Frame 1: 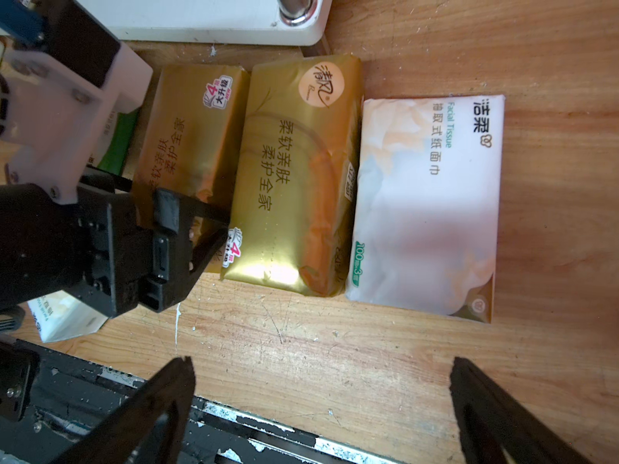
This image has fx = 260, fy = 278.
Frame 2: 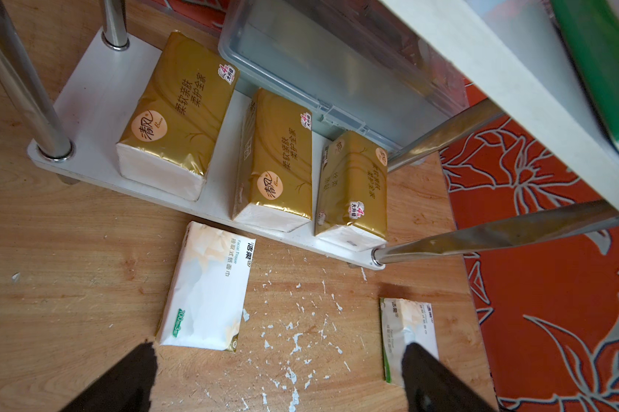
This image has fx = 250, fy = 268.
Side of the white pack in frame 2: left.
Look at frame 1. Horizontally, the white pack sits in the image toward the right.
